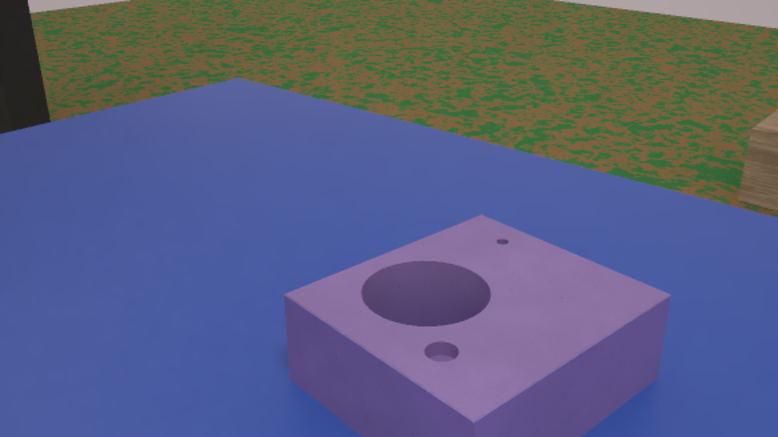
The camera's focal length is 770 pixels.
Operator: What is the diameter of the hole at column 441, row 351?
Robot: roughly 0.4 inches
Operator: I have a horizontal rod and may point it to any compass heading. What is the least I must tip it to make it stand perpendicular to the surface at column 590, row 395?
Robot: roughly 0 degrees
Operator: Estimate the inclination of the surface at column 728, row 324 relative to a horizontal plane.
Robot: roughly 0 degrees
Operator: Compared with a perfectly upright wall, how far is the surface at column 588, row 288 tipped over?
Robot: roughly 90 degrees
